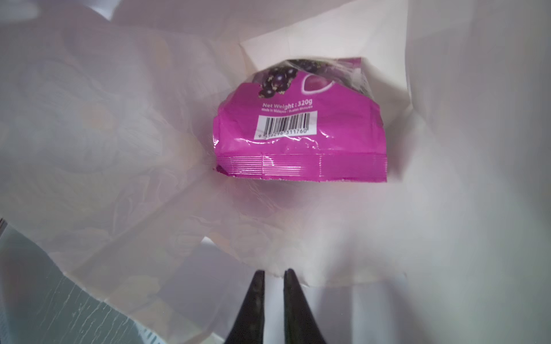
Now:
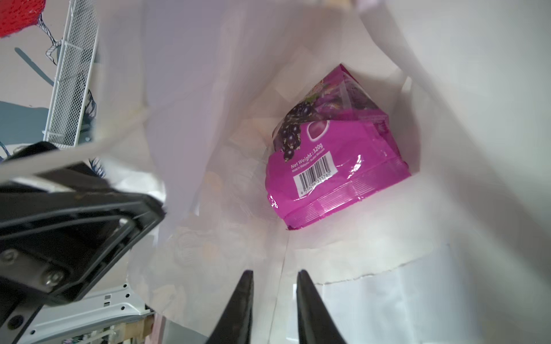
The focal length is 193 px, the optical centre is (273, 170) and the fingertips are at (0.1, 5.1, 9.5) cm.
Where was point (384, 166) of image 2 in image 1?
[367, 156]
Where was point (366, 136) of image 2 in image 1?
[367, 116]
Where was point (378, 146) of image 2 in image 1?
[373, 133]
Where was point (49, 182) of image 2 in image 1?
out of view
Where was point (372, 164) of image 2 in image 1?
[357, 147]
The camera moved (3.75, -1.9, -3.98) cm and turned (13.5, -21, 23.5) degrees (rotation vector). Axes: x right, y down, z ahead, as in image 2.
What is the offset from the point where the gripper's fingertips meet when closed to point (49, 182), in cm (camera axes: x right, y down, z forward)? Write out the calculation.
In image 1: out of view, so can't triangulate
Depth by eye ≈ 9.1 cm
Right of the camera = (x - centre x) × depth / focal length = (49 - 273) × 9.1 / 193 = -10.6 cm
Down from the camera = (y - centre y) × depth / focal length = (182 - 170) × 9.1 / 193 = 0.6 cm
Offset = (right, down, depth) - fingertips = (-10.6, 0.6, 9.1) - (0.1, 5.1, 9.5) = (-10.7, -4.5, -0.4) cm
Is that point where the fingertips would close? no
